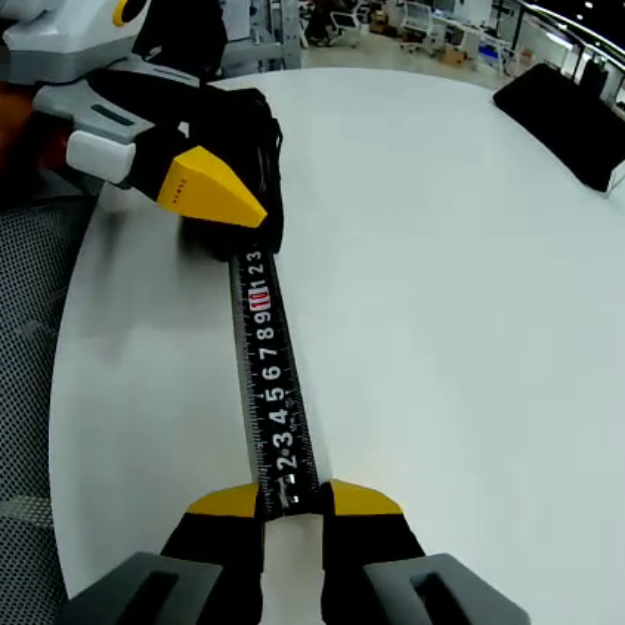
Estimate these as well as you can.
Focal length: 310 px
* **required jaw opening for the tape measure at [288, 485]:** 2 cm
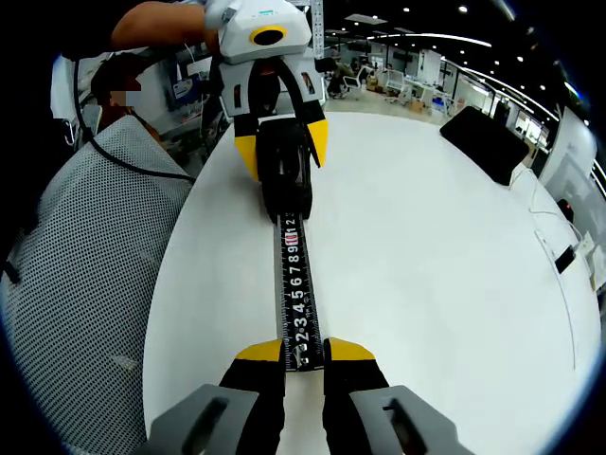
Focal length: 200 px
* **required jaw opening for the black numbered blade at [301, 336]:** 2 cm
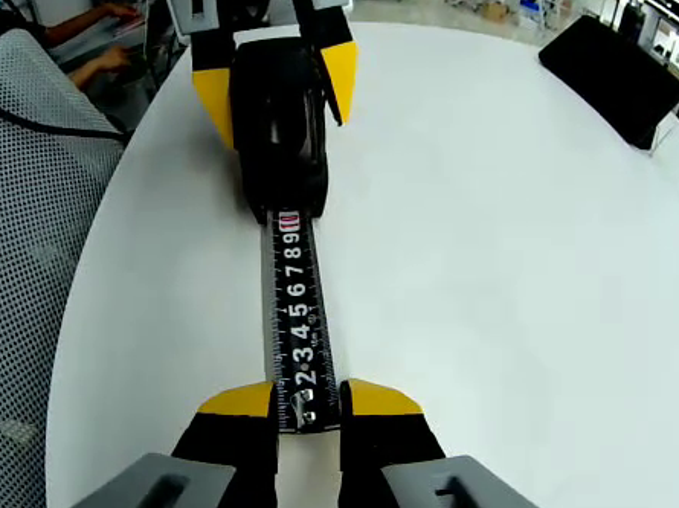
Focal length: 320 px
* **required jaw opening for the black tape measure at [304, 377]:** 2 cm
